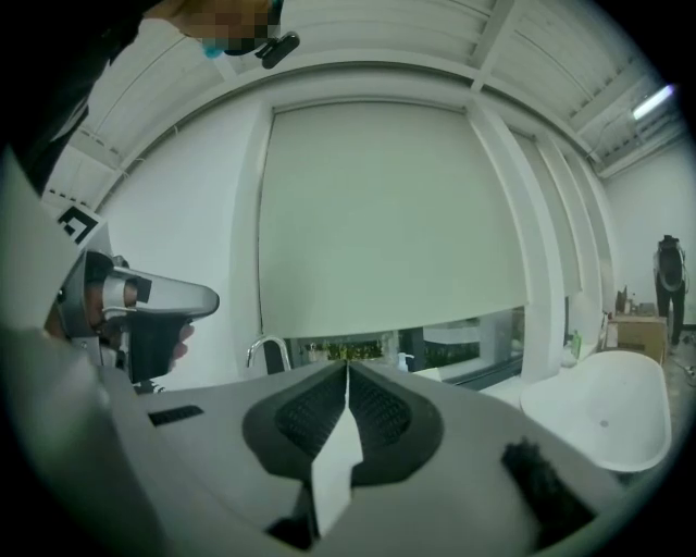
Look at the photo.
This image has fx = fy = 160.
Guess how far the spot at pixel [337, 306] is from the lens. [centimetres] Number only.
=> 71.8
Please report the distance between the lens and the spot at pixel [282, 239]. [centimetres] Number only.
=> 75.3
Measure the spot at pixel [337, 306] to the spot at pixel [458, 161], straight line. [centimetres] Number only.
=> 112.3
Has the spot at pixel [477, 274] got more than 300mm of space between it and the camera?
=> Yes.
